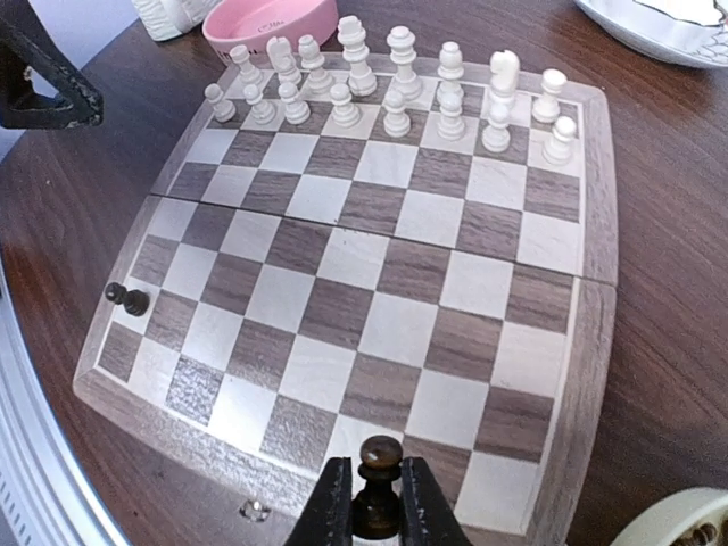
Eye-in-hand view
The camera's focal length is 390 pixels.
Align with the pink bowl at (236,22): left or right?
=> left
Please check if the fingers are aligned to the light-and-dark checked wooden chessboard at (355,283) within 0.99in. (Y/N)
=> Y
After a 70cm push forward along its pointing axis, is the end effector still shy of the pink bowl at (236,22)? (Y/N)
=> N
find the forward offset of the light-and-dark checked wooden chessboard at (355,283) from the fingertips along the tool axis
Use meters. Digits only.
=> 0.104
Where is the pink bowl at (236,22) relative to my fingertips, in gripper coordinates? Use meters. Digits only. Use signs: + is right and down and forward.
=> [-0.141, -0.190, 0.338]
